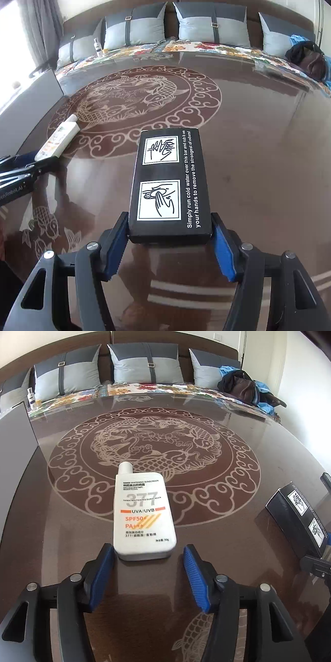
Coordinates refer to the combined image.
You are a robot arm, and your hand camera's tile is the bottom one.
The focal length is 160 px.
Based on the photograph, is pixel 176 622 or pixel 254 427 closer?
pixel 176 622

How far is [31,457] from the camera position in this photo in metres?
0.196

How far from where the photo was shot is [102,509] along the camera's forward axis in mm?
145

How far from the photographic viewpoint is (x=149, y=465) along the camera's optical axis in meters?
0.198

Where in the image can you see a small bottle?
(30, 397)

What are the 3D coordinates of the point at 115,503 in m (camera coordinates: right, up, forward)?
(-0.043, -0.006, 0.132)

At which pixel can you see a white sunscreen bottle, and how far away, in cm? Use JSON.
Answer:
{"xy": [142, 514], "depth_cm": 12.6}

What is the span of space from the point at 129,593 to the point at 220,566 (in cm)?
8.1

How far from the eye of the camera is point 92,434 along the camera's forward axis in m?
0.245

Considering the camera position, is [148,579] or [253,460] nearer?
[148,579]

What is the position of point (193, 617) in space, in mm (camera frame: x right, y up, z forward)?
(25, -91, 93)

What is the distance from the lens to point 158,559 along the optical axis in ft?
0.399

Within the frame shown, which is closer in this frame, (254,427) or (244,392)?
(254,427)

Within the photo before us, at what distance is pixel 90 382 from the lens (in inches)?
32.74

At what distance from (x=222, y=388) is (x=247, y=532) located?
1.347 metres

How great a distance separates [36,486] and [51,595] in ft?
0.540

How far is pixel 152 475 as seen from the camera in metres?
0.157

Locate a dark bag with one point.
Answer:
(244, 387)

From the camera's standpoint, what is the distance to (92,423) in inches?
10.87

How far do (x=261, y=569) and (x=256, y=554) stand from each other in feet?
0.055
